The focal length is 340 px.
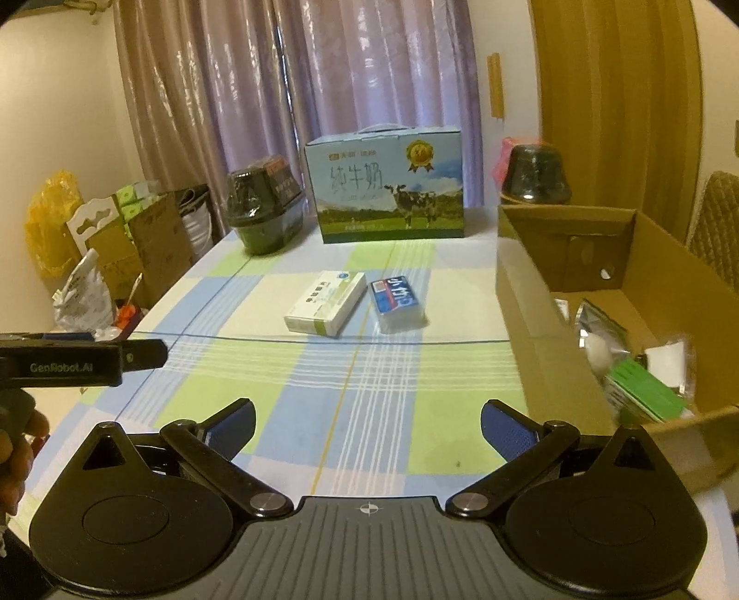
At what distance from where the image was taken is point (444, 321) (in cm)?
42.2

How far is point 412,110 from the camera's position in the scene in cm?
126.2

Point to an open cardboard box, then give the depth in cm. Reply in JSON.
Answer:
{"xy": [545, 333], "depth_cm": 23.1}

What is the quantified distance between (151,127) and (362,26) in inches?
49.35

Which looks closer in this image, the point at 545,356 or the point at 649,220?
the point at 545,356

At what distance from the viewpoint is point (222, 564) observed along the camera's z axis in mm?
39

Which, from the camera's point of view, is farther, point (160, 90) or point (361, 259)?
point (160, 90)

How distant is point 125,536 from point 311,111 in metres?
1.61

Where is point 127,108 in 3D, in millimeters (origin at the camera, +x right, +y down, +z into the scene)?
(-1360, -1197, 1333)

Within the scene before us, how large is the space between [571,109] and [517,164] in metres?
0.28

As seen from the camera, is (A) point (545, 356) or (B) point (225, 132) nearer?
(A) point (545, 356)

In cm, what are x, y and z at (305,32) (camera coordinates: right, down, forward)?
(-26.4, -123.5, 109.5)

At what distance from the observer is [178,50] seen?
44.51 inches

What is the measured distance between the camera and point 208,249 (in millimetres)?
1583

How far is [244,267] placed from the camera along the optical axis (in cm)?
62.6

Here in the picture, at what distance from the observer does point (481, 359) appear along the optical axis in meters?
0.36

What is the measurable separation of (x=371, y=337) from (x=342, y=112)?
1.30 meters

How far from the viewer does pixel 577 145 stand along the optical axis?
58.5cm
